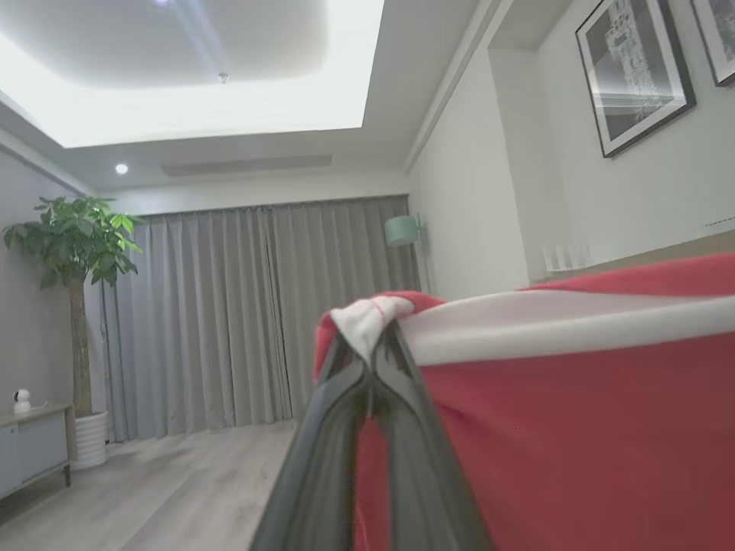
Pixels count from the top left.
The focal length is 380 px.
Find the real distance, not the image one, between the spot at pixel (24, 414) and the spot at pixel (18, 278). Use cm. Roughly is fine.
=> About 98 centimetres.
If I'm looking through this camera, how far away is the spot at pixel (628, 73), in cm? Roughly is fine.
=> About 142 centimetres.
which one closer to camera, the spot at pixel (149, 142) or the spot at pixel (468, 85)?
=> The spot at pixel (468, 85).
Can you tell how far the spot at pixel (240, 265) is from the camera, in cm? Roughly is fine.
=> About 353 centimetres.
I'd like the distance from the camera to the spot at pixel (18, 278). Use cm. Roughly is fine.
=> About 240 centimetres.
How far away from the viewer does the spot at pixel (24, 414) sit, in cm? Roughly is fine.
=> About 193 centimetres.
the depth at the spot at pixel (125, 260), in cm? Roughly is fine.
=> About 278 centimetres.
